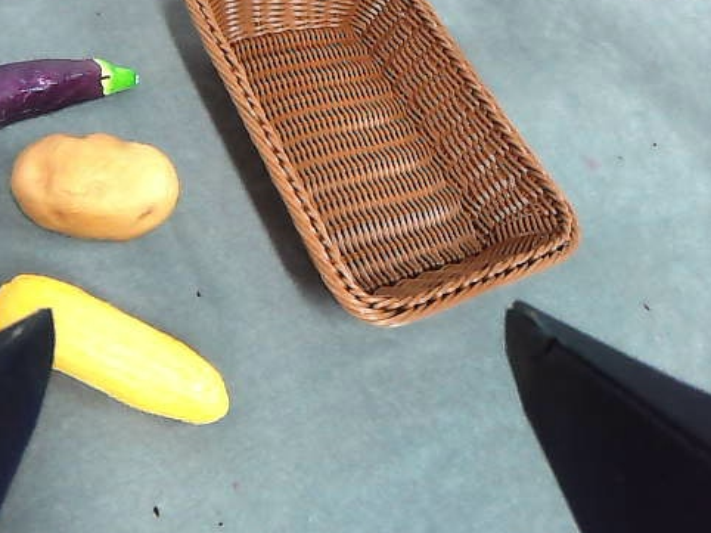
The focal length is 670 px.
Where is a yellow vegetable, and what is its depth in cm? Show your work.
Position in the image: (105, 346)
Endpoints: (93, 385), (129, 316)
Size in pixels = √((129 − 93)² + (385 − 316)²) = 78 px
Actual size ≈ 3.8 cm
Distance from the camera = focal length × actual size / size in pixels = 670 × 3.8 / 78 = 32.6 cm
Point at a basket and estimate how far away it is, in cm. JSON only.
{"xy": [421, 201], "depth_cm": 49.7}
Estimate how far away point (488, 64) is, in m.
0.623
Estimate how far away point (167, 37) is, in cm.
52.5
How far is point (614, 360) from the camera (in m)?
0.104
